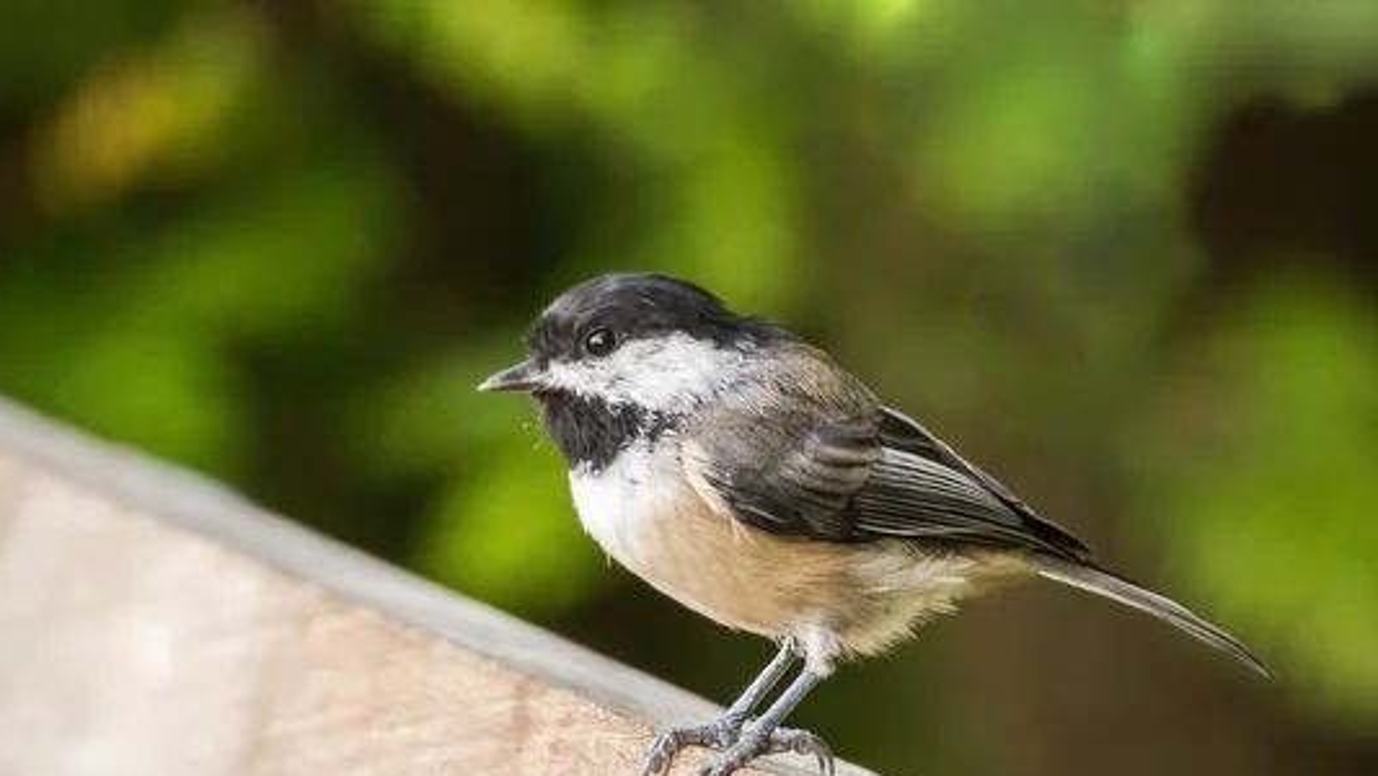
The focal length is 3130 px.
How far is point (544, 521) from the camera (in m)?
0.620
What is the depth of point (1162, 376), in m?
0.602
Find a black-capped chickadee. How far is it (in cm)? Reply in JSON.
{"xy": [776, 500], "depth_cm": 47.5}
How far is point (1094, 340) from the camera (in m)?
0.607
